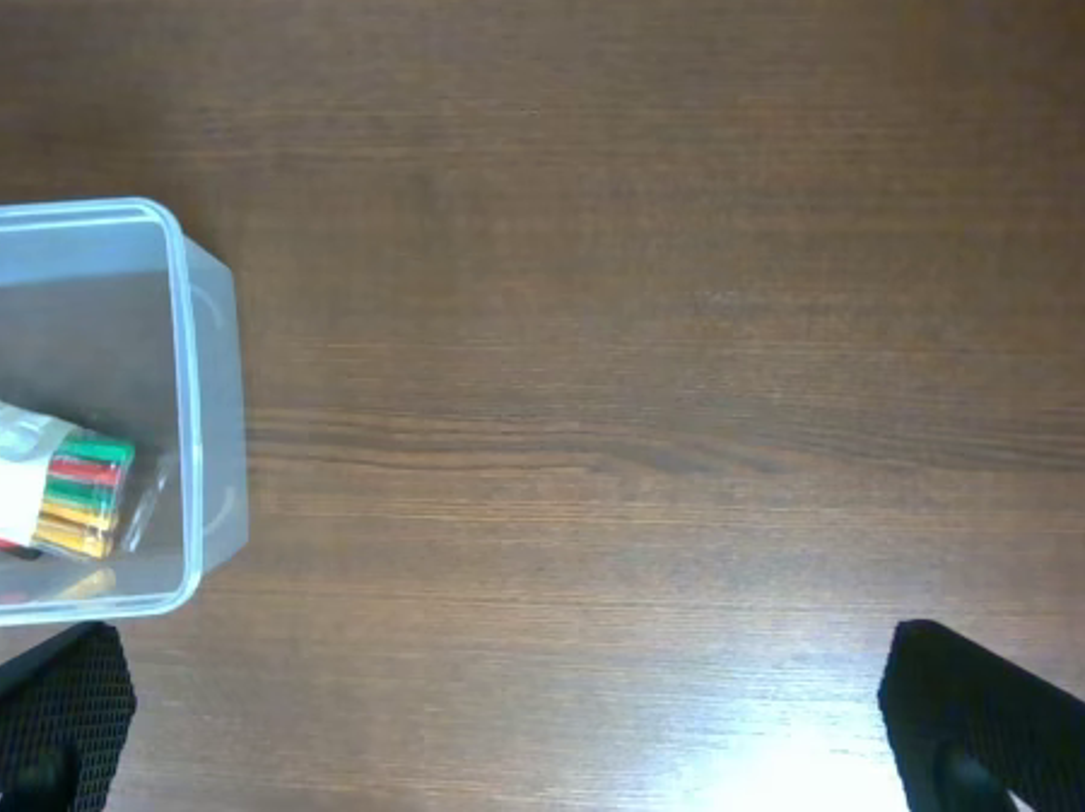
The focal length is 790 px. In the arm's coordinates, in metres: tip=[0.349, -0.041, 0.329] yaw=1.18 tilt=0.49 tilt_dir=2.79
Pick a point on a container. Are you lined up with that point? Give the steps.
Container: pixel (49, 307)
Going straight down, the gripper lands at: (510, 478)
Gap right in the image: about -0.268 m
Gap up in the image: about 0.096 m
Image right, in the arm's axes = (cos(yaw), sin(yaw)) = (cos(1.18), sin(1.18)) = (0.381, 0.925)
Image up, in the arm's axes = (-sin(yaw), cos(yaw)) = (-0.925, 0.381)
Move = gap right * image right + gap up * image up = -0.268 * (0.381, 0.925) + 0.096 * (-0.925, 0.381) = (-0.191, -0.211) m
New position = tip + move = (0.349, -0.041) + (-0.191, -0.211) = (0.158, -0.252) m
Length of the move = sqrt((-0.191)^2 + (-0.211)^2) = 0.285 m
Lined up (within 0.02 m)? 0.285 >= 0.02, so no
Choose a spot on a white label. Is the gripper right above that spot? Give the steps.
White label: pixel (1, 437)
Going straight down, the gripper lands at: (510, 478)
Gap right in the image: about -0.263 m
Gap up in the image: about 0.021 m
Image right, in the arm's axes = (cos(yaw), sin(yaw)) = (cos(1.18), sin(1.18)) = (0.381, 0.925)
Image up, in the arm's axes = (-sin(yaw), cos(yaw)) = (-0.925, 0.381)
Move = gap right * image right + gap up * image up = -0.263 * (0.381, 0.925) + 0.021 * (-0.925, 0.381) = (-0.120, -0.235) m
New position = tip + move = (0.349, -0.041) + (-0.120, -0.235) = (0.229, -0.276) m
Length of the move = sqrt((-0.120)^2 + (-0.235)^2) = 0.264 m
Lined up (within 0.02 m)? 0.264 >= 0.02, so no
